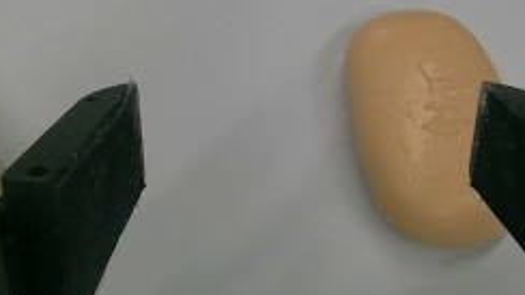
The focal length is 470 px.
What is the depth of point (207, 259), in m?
0.17
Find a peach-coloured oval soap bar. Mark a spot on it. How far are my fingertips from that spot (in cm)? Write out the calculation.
Where the fingertips would meet: at (298, 115), depth ≈ 11.4 cm
Peach-coloured oval soap bar: at (418, 61), depth ≈ 17.5 cm
Ahead = object depth - fingertip depth = 17.5 - 11.4 = 6.1 cm
Right of the fingertips ≈ 5.0 cm
Down from the fingertips ≈ -1.6 cm
Distance = sqrt(ahead^2 + right^2 + down^2) = sqrt(6.1^2 + 5.0^2 + (-1.6)^2) = 8.0 cm
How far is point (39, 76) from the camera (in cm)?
20.3
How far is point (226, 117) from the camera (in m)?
0.19
